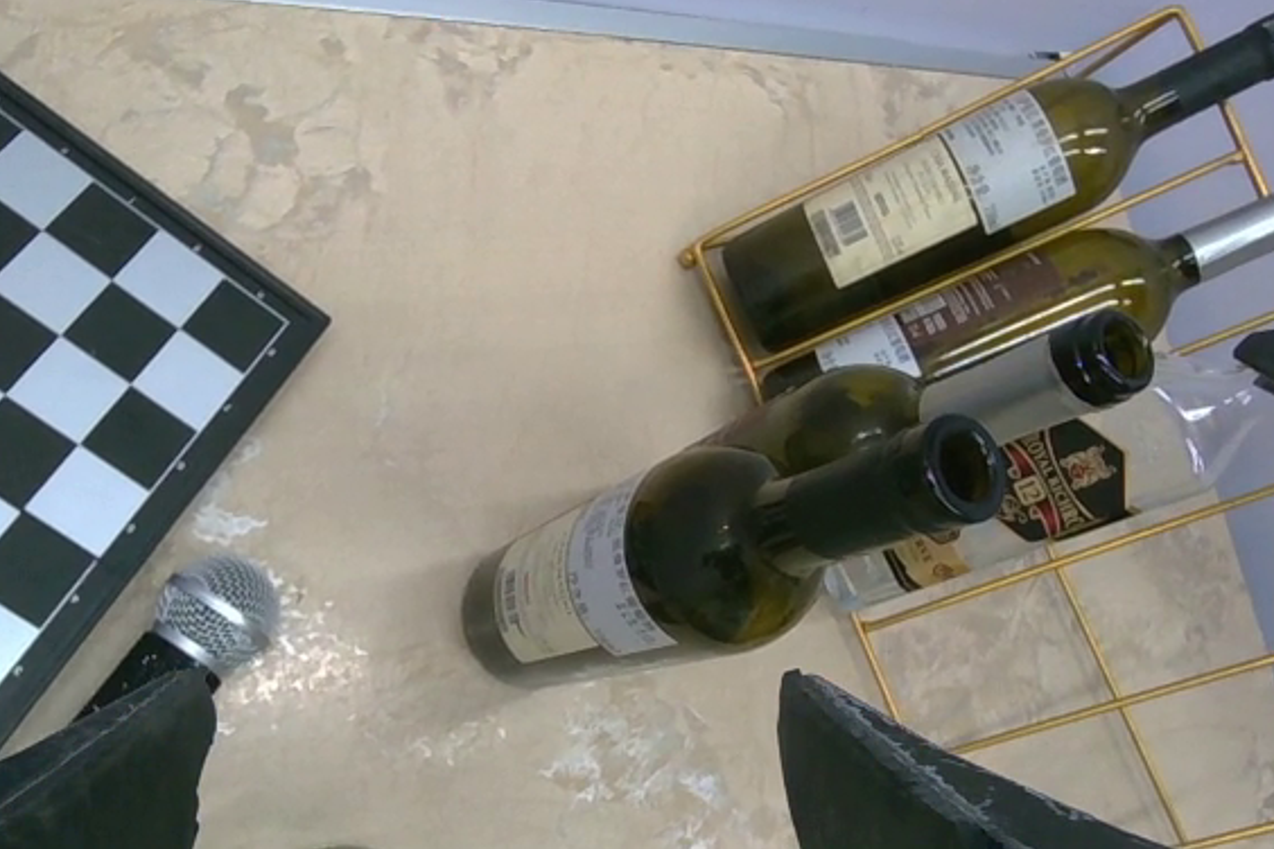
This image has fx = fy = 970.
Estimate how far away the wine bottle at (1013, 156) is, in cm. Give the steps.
Real span ≈ 7.0 cm
Endpoints: (990, 104), (1045, 226)
Span in pixels = √((1045 - 990)² + (226 - 104)²) = 134 px
Distance from the camera = focal length × real span / span in pixels = 970 × 7.0 / 134 = 50.7 cm
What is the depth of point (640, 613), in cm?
33.6
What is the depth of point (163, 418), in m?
0.433
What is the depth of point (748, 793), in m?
0.536
